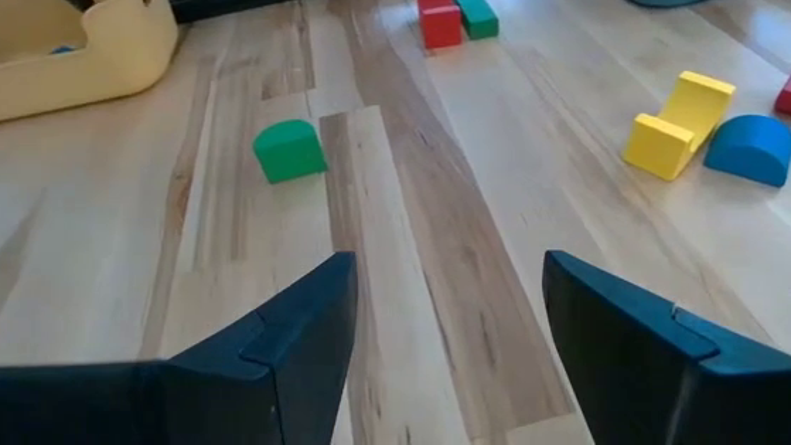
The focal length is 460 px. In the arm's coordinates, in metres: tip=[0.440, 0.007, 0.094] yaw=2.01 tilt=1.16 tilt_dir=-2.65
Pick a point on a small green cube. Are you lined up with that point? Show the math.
Small green cube: at (287, 149)
Spot straight below the gripper: (474, 424)
Gap right in the picture ~ -0.095 m
Gap up in the picture ~ 0.148 m
Picture right, in the arm's axes = (cos(yaw), sin(yaw)) = (cos(2.01), sin(2.01)) = (-0.425, 0.905)
Picture up, in the arm's axes = (-sin(yaw), cos(yaw)) = (-0.905, -0.425)
Move = gap right * picture right + gap up * picture up = -0.095 * (-0.425, 0.905) + 0.148 * (-0.905, -0.425) = (-0.094, -0.149) m
New position = tip + move = (0.440, 0.007) + (-0.094, -0.149) = (0.346, -0.142) m
Length of the move = sqrt((-0.094)**2 + (-0.149)**2) = 0.176 m
Lined up (within 0.02 m)? 0.176 >= 0.02, so no
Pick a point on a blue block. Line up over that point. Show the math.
Blue block: at (750, 148)
Spot straight below the gripper: (474, 424)
Gap right in the picture ~ 0.155 m
Gap up in the picture ~ 0.120 m
Picture right, in the arm's axes = (cos(yaw), sin(yaw)) = (cos(2.01), sin(2.01)) = (-0.425, 0.905)
Picture up, in the arm's axes = (-sin(yaw), cos(yaw)) = (-0.905, -0.425)
Move = gap right * picture right + gap up * picture up = 0.155 * (-0.425, 0.905) + 0.120 * (-0.905, -0.425) = (-0.174, 0.089) m
New position = tip + move = (0.440, 0.007) + (-0.174, 0.089) = (0.266, 0.096) m
Length of the move = sqrt((-0.174)**2 + 0.089**2) = 0.195 m
Already lined up (within 0.02 m)? 0.195 >= 0.02, so no
